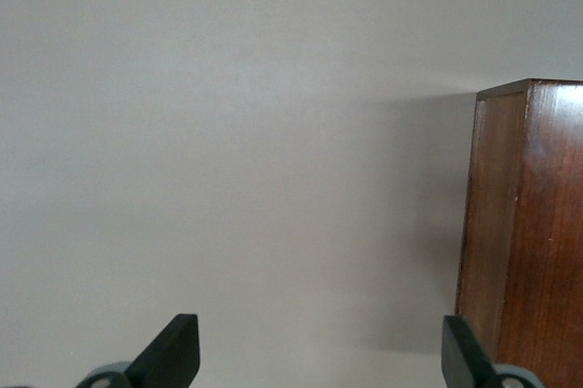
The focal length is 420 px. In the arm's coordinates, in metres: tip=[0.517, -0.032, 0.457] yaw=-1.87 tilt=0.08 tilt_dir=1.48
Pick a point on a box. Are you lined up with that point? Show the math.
Box: pixel (579, 240)
Spot straight below the gripper: (364, 189)
Offset right in the image ≈ 0.215 m
Offset up in the image ≈ -0.025 m
Image right, in the arm's axes = (cos(yaw), sin(yaw)) = (cos(-1.87), sin(-1.87)) = (-0.295, -0.956)
Image up, in the arm's axes = (-sin(yaw), cos(yaw)) = (0.956, -0.295)
Move = offset right * image right + offset up * image up = 0.215 * (-0.295, -0.956) + (-0.025) * (0.956, -0.295) = (-0.087, -0.198) m
Target = tip + move = (0.517, -0.032) + (-0.087, -0.198) = (0.430, -0.230) m
Distance to move = sqrt((-0.087)^2 + (-0.198)^2) = 0.216 m
Lined up (within 0.02 m)? 0.216 >= 0.02, so no
